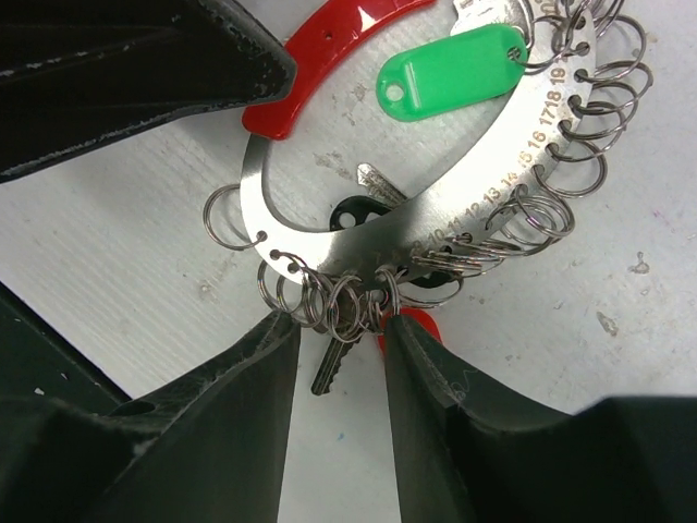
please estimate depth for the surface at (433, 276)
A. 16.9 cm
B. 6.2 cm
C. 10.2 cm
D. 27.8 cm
A
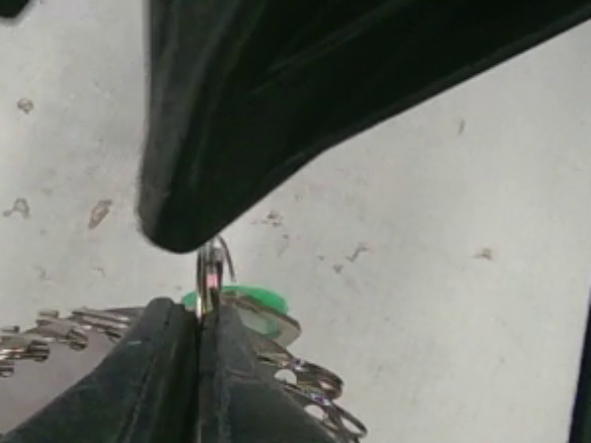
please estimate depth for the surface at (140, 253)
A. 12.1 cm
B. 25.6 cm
B
